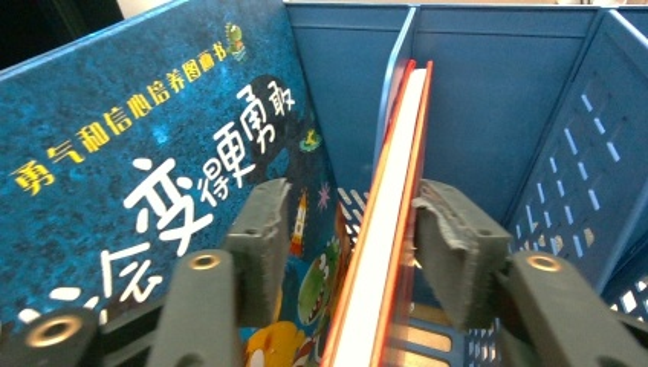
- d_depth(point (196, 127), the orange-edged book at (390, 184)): 0.041 metres
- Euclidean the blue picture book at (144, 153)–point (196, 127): 0.025 metres
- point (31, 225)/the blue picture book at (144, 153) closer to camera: point (31, 225)
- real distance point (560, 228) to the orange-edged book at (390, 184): 0.111 metres
